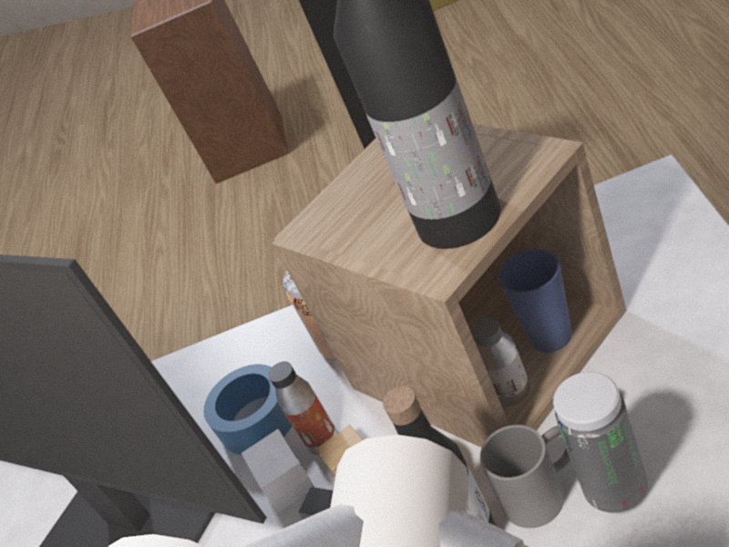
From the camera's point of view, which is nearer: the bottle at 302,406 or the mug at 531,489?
The mug.
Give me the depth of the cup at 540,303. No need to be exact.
Approximately 106 centimeters.
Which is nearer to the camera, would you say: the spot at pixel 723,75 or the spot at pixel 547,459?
The spot at pixel 547,459.
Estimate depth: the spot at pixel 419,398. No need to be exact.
Approximately 109 centimeters.
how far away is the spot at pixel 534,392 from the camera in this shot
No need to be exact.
Approximately 108 centimeters.
